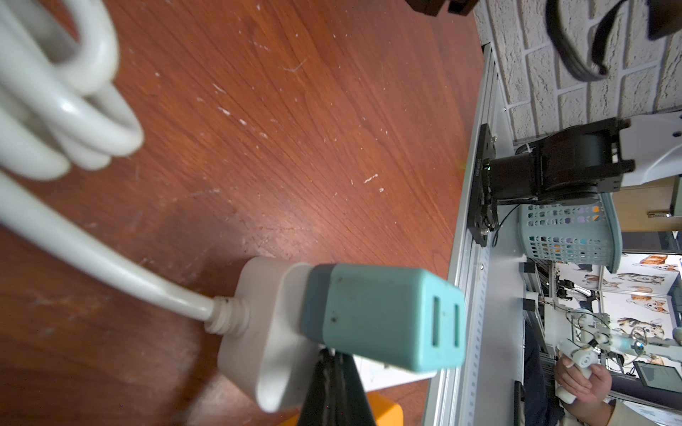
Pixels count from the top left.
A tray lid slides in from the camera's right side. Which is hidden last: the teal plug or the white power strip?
the white power strip
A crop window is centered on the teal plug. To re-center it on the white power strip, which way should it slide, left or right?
left
